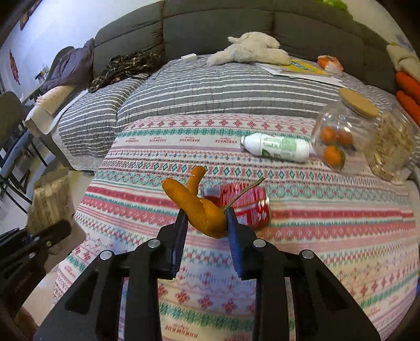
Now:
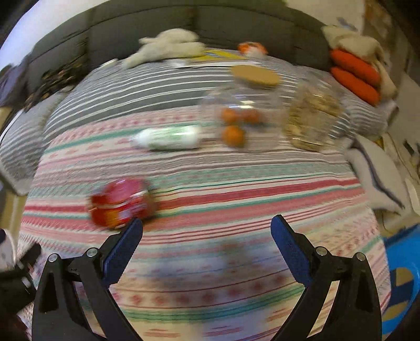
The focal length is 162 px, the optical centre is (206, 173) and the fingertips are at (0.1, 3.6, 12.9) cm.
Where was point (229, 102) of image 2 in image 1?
[333, 123]
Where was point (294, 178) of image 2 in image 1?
[375, 205]
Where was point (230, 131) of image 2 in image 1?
[329, 150]
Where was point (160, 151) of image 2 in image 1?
[267, 158]
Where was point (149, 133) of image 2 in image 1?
[259, 139]
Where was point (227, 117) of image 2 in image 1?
[326, 135]
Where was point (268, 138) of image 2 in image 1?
[356, 163]
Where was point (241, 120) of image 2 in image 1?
[337, 141]
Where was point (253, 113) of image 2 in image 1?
[348, 136]
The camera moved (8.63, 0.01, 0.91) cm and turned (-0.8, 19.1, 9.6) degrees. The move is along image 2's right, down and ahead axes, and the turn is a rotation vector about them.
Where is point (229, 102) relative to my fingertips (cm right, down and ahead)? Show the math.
Match in image 1: (333, 123)
Lens distortion: too large to triangulate
Depth by eye ≈ 22.8 cm
Right of the camera ≈ 3.4 cm
Down from the camera ≈ -10.8 cm
From the fingertips = (right, down, depth) - fingertips = (3.4, -10.8, 22.8) - (0.1, 3.6, 12.9) = (3.3, -14.4, 9.9) cm
Between the fingers? no
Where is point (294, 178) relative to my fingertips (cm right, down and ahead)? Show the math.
Match in image 1: (375, 205)
Lens distortion: too large to triangulate
Depth by eye ≈ 24.5 cm
Right of the camera ≈ 14.9 cm
Down from the camera ≈ 0.9 cm
From the fingertips = (right, down, depth) - fingertips = (14.9, 0.9, 24.5) - (0.1, 3.6, 12.9) = (14.8, -2.7, 11.6) cm
Between the fingers? no
